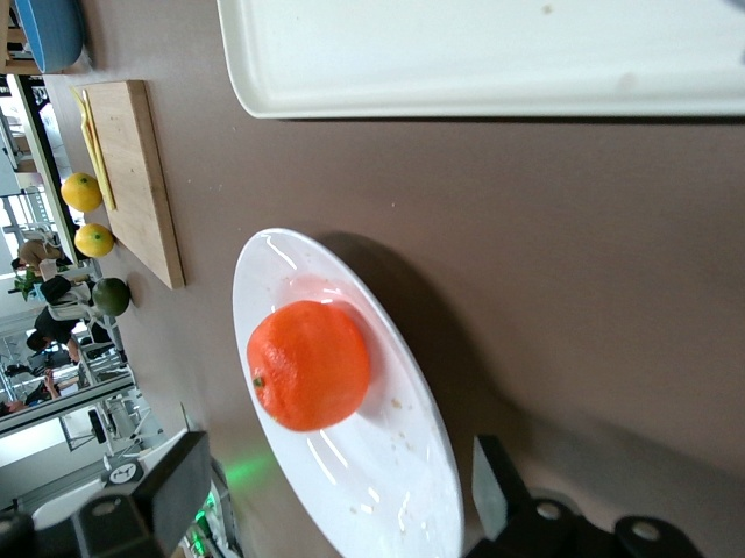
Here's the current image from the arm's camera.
Prompt: how far in front of the tool tip is the orange located at 309,360, along the approach
Response: ~60mm

Prompt: How much further along its pointing direction must the tool tip go to reach the level of the plate located at 374,477?
Response: ~115mm

Prompt: what sideways move puts the gripper in line with the orange located at 309,360?
Response: Left by 21mm

Prompt: Tell me the sideways distance I'd have to cover to line up with the plate located at 374,477.
Response: Right by 11mm

Prompt: Estimate the vertical offset, in the gripper's own frame, from the end-effector axis to the plate located at 374,477.
Response: Down by 80mm

